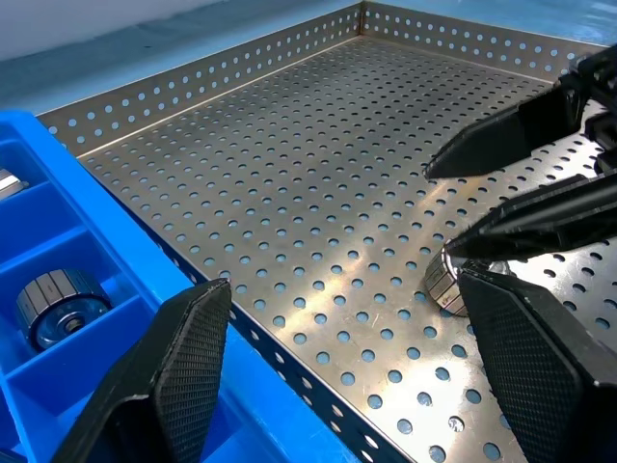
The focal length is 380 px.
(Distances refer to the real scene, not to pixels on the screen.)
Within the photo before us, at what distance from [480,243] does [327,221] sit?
0.122 m

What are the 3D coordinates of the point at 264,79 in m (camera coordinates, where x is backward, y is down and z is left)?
(-0.424, -0.176, 0.049)

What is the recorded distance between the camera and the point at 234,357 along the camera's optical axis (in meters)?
0.114

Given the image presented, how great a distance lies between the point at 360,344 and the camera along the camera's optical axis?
0.186m

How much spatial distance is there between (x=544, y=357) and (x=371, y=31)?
51.7 cm

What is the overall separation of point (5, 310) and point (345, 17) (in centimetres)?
47.0

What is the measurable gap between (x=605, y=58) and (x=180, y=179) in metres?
0.265

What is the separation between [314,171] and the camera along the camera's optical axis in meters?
0.300

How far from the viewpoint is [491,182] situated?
0.915 ft

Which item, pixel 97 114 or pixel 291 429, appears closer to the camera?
pixel 291 429

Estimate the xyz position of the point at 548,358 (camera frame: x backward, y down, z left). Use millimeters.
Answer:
(-67, 22, -43)

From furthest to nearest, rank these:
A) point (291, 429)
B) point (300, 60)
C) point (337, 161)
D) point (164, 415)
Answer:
point (300, 60)
point (337, 161)
point (291, 429)
point (164, 415)

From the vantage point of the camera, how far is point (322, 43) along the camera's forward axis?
46.6 centimetres

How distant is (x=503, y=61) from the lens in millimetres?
412

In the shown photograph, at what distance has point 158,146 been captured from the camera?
33.4 centimetres

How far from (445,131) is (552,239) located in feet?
0.749

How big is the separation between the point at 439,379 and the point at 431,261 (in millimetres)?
65

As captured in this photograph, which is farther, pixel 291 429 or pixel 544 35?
pixel 544 35

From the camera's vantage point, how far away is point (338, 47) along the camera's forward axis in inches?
18.82

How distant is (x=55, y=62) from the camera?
45.5 cm

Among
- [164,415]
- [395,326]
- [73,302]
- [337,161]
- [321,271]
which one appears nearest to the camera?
[164,415]

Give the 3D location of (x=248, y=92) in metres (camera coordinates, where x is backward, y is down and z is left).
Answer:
(-0.404, -0.154, 0.064)

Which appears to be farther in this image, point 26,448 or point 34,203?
point 34,203
